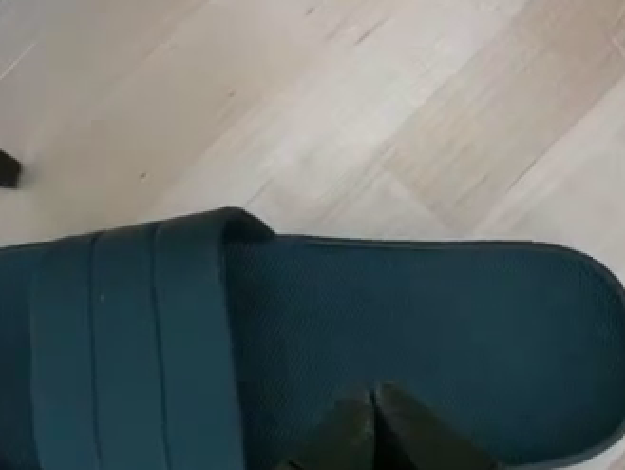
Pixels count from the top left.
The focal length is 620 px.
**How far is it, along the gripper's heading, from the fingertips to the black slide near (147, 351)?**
5.8 centimetres.

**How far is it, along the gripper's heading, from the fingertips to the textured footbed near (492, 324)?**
8.5 centimetres.

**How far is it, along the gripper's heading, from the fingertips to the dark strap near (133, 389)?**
5.5 centimetres.

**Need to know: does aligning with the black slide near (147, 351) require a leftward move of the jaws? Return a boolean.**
True

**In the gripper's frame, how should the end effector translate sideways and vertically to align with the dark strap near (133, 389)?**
5.5 centimetres to the left / 2.5 centimetres down.

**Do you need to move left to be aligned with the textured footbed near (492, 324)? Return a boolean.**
False

